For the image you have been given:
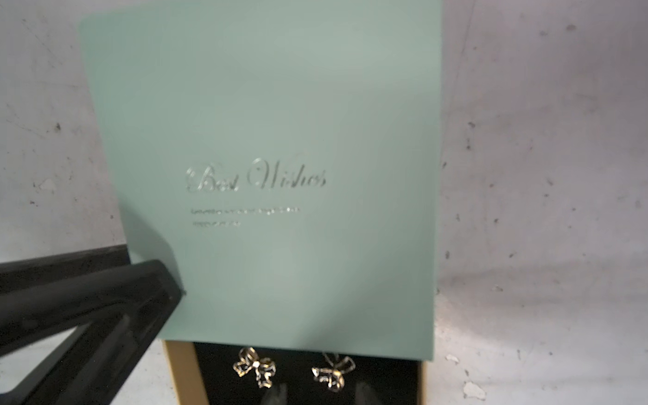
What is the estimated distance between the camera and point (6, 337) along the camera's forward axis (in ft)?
0.219

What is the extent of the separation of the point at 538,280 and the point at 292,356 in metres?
0.091

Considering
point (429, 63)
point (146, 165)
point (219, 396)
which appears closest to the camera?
point (429, 63)

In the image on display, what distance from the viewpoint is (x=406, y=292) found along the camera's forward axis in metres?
0.081

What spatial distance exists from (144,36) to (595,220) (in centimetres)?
14.2

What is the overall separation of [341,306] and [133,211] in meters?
0.069

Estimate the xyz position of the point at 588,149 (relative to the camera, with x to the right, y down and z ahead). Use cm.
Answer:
(8.0, -1.5, 9.5)

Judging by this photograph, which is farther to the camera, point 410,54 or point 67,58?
point 67,58

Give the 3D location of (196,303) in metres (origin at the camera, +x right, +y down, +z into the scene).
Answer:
(-0.040, 0.030, 0.097)

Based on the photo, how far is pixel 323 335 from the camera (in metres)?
0.089

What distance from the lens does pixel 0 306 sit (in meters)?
0.068

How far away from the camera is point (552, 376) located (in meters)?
0.110

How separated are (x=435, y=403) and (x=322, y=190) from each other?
10.0 cm

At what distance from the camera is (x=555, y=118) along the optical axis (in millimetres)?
96

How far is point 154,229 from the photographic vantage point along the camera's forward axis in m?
0.096

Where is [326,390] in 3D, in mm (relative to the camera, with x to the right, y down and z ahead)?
(1, 68, 115)

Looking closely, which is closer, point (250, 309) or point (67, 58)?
point (250, 309)

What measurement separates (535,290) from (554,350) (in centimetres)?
2.3

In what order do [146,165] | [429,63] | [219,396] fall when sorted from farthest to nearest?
[219,396] > [146,165] > [429,63]

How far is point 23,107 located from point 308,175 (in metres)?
0.143

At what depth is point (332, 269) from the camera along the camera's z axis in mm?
85

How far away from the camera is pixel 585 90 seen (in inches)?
3.67
